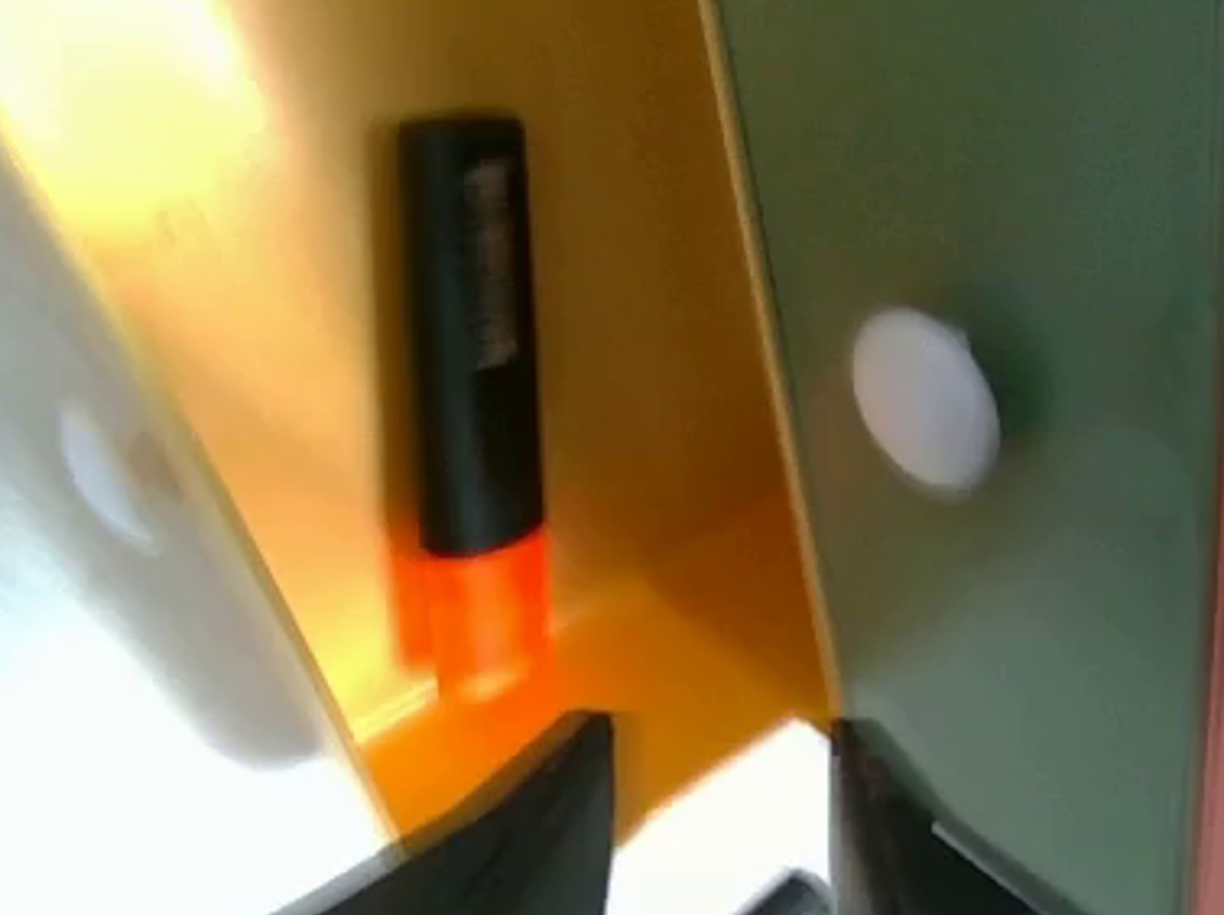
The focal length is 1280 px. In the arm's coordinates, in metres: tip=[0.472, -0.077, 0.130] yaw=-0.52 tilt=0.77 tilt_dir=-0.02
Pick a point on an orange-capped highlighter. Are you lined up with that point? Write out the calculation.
Orange-capped highlighter: at (459, 163)
Spot straight below the gripper: (318, 441)
Gap right in the picture ≈ 0.027 m
Gap up in the picture ≈ 0.045 m
Picture right, in the arm's axes = (cos(yaw), sin(yaw)) = (cos(-0.52), sin(-0.52)) = (0.868, -0.497)
Picture up, in the arm's axes = (-sin(yaw), cos(yaw)) = (0.497, 0.868)
Move = gap right × picture right + gap up × picture up = 0.027 × (0.868, -0.497) + 0.045 × (0.497, 0.868) = (0.046, 0.026) m
Target = tip + move = (0.472, -0.077) + (0.046, 0.026) = (0.518, -0.051) m
Distance to move = √(0.046² + 0.026²) = 0.053 m
Lined up (within 0.02 m)? 0.053 ≥ 0.02, so no
